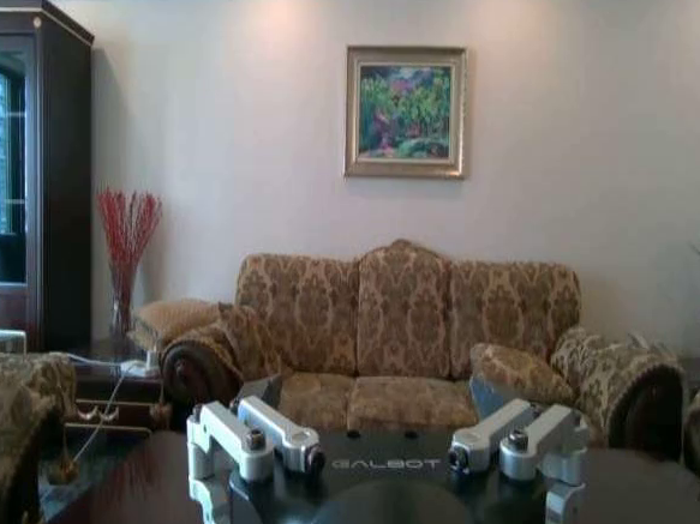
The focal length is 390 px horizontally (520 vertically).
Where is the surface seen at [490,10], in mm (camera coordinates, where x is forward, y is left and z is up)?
(2556, -927, 1251)

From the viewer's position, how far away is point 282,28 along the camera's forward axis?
8.720ft

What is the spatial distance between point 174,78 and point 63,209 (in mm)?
969

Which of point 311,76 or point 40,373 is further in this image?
point 311,76

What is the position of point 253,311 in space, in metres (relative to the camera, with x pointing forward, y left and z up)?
(2.131, 0.525, -0.200)

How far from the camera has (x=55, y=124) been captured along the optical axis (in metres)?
2.44

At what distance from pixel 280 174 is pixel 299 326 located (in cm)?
83.8

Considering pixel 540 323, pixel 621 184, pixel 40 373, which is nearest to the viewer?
pixel 40 373

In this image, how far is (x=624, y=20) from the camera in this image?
8.206 feet

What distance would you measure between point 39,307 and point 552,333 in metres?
3.04

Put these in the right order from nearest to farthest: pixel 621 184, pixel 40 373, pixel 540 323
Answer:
pixel 40 373 < pixel 540 323 < pixel 621 184

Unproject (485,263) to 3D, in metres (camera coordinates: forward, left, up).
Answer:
(2.349, -0.815, -0.005)

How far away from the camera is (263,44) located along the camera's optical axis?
2.67 meters

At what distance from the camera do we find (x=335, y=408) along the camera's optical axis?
177.4 cm

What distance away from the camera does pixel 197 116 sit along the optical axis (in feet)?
8.89

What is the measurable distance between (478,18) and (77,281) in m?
3.00

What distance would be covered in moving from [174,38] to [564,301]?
2846mm

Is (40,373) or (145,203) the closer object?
(40,373)

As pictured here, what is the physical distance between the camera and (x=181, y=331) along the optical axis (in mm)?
2126

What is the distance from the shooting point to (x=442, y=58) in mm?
2554

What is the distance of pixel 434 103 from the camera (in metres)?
2.57

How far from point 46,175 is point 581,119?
3.39 metres
